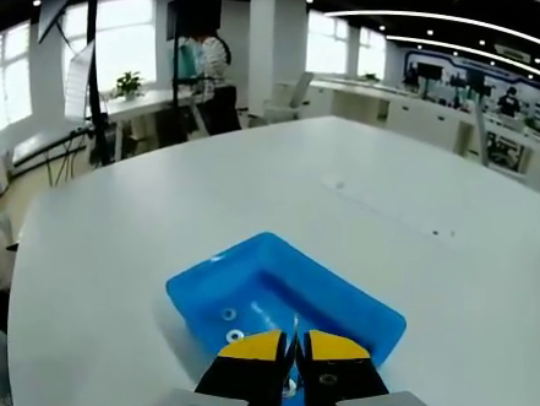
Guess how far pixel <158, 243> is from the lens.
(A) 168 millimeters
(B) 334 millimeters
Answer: B
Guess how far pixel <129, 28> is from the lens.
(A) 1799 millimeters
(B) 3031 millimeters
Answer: B
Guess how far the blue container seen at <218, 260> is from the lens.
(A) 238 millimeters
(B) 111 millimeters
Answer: A
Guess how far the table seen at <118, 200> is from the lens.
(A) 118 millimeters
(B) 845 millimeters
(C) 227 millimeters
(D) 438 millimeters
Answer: D
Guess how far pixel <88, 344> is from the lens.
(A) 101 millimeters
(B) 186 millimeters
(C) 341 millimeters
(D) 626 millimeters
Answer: B
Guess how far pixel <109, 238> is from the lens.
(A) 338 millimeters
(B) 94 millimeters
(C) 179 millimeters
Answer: A
